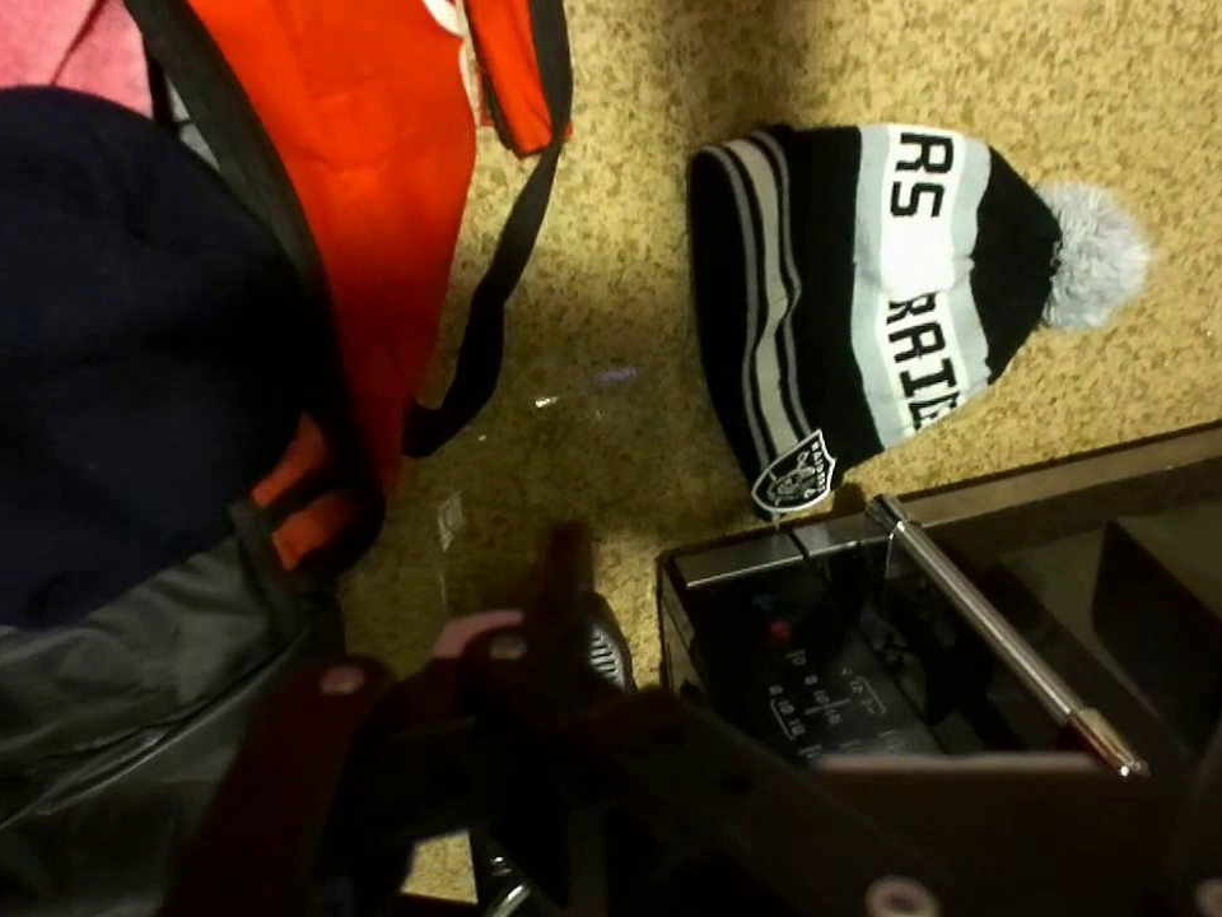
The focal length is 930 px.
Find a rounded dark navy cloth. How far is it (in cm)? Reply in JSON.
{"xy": [78, 288], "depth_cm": 29.7}
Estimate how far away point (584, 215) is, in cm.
45.8
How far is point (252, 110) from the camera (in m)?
0.31
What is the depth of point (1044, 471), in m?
0.60
